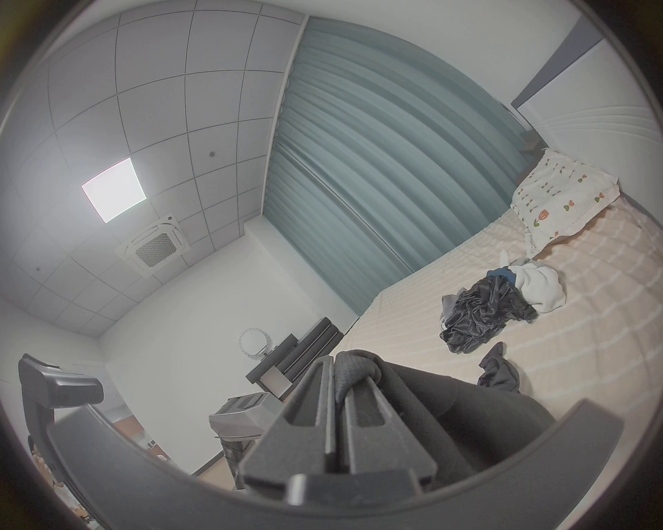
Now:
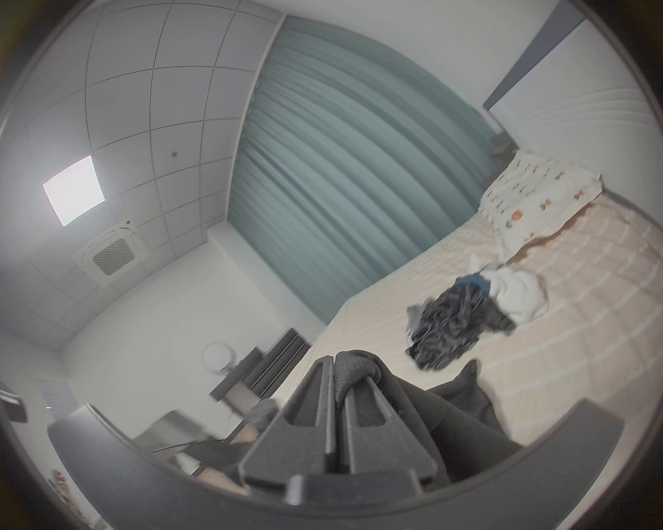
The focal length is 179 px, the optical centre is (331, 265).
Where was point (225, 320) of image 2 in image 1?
[262, 309]
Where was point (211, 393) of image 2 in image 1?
[247, 376]
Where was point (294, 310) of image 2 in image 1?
[328, 300]
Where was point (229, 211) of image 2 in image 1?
[265, 206]
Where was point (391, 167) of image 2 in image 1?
[424, 162]
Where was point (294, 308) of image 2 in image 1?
[328, 299]
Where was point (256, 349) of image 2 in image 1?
[291, 336]
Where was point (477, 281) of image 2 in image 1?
[505, 274]
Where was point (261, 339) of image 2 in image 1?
[296, 327]
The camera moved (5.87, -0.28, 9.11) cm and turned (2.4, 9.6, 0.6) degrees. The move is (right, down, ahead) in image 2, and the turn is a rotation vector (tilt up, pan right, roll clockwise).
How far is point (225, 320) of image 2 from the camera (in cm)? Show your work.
Same point in image 1: (262, 309)
Lens distortion: too large to triangulate
Depth ≈ 276.2 cm
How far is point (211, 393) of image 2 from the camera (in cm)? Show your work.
Same point in image 1: (247, 376)
Lens distortion: too large to triangulate
Depth ≈ 183.4 cm
